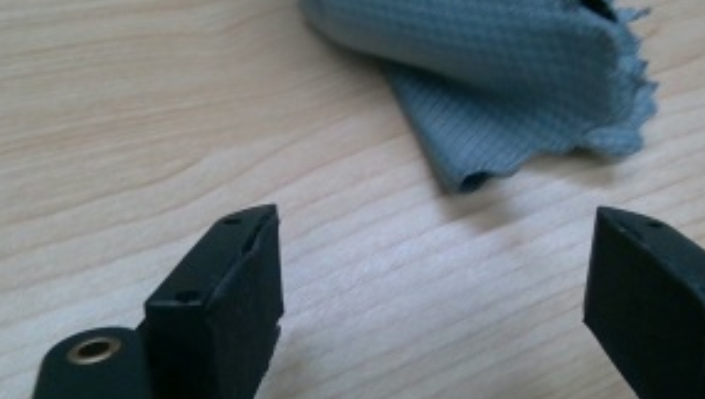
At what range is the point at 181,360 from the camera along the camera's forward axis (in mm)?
68

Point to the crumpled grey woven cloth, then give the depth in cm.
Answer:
[489, 35], 12.9 cm

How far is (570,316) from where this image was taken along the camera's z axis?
0.119m

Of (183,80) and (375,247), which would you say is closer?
(375,247)

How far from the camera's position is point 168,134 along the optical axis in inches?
5.75

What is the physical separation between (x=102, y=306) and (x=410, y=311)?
0.221 feet

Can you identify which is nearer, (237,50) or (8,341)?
(8,341)

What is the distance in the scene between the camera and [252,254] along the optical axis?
82 mm

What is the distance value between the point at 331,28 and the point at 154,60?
0.176ft

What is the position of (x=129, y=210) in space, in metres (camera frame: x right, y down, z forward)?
(-0.054, 0.003, 0.132)

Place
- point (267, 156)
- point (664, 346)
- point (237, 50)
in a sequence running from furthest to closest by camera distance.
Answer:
point (237, 50), point (267, 156), point (664, 346)

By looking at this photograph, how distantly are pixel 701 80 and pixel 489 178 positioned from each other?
86mm

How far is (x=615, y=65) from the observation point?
11.4 cm

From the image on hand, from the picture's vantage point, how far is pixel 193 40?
168 millimetres

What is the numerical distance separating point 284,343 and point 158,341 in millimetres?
49

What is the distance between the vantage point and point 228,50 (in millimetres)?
165

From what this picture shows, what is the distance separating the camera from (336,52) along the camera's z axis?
16.7cm

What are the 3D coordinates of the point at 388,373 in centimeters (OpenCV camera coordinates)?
(0.8, 3.7, 11.1)
